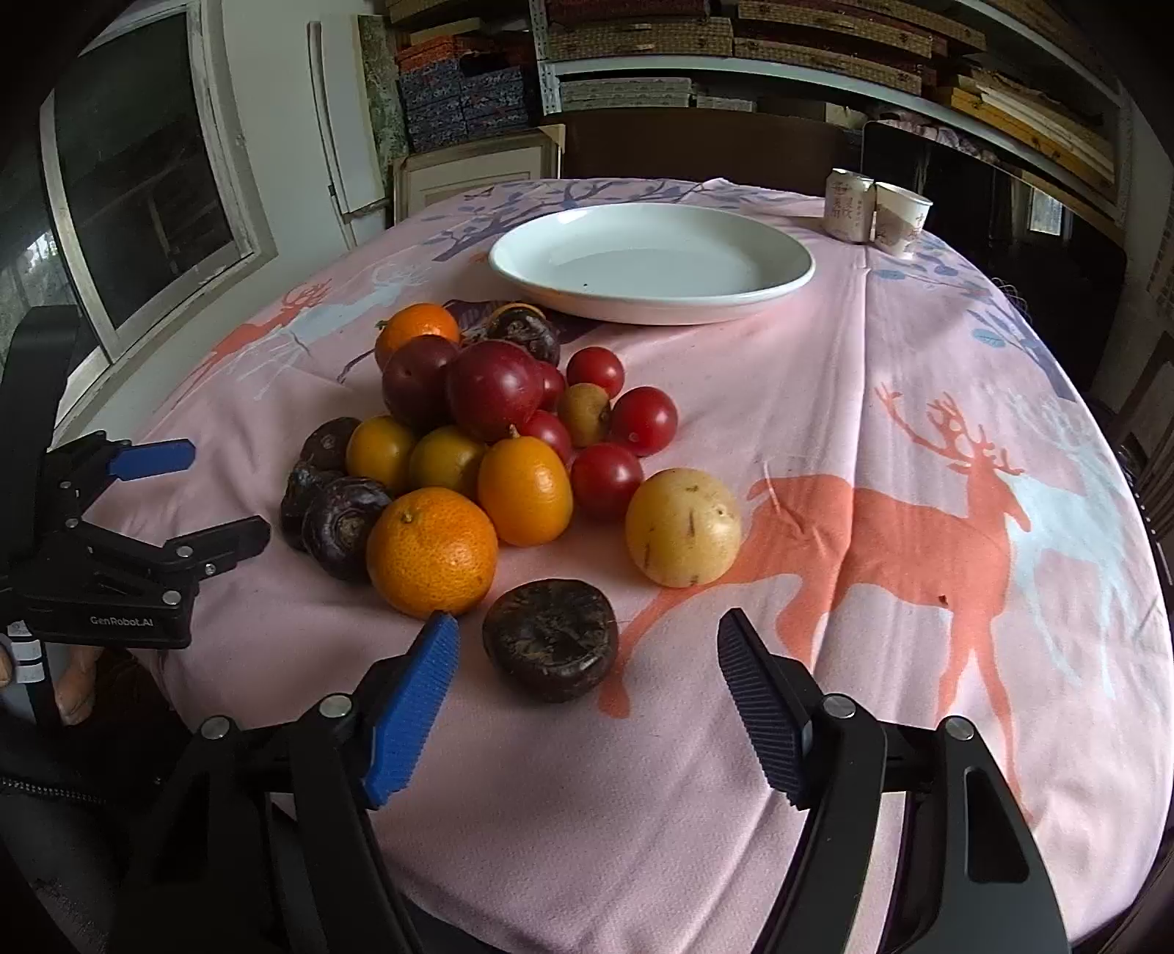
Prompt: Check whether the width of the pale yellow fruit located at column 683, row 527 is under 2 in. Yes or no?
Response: yes

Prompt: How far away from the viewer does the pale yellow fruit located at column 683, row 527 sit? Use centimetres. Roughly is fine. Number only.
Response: 14

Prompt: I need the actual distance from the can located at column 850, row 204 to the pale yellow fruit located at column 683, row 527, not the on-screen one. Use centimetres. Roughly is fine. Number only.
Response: 51

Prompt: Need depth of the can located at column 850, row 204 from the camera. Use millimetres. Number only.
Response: 382

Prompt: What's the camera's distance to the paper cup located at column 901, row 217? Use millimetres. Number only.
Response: 348

